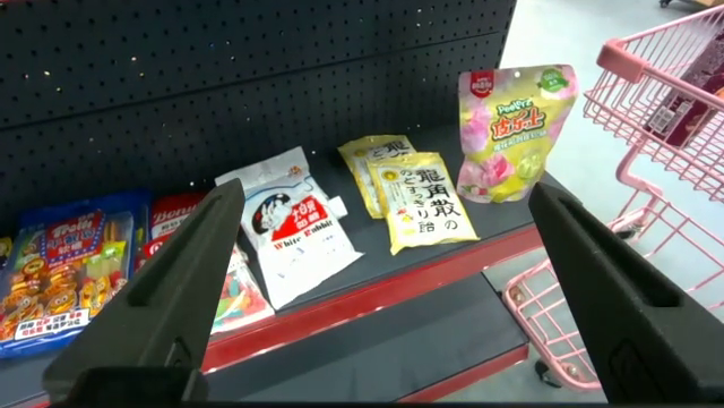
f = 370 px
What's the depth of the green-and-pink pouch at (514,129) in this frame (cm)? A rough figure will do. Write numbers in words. Fifty-three centimetres.
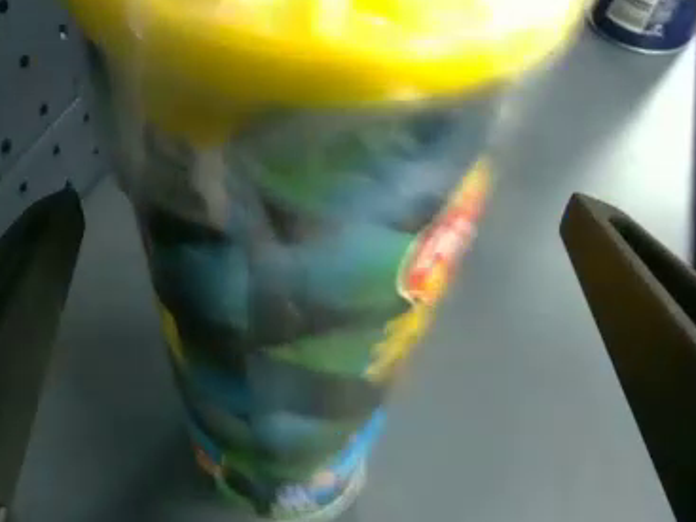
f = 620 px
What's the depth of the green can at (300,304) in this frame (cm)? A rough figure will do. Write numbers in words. Ten centimetres.
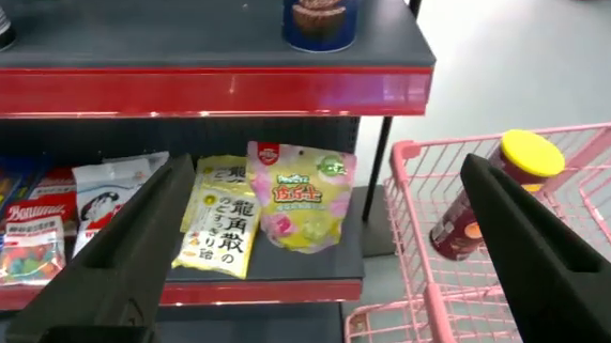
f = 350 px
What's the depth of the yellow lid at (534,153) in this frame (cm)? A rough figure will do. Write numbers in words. Thirty-nine centimetres.
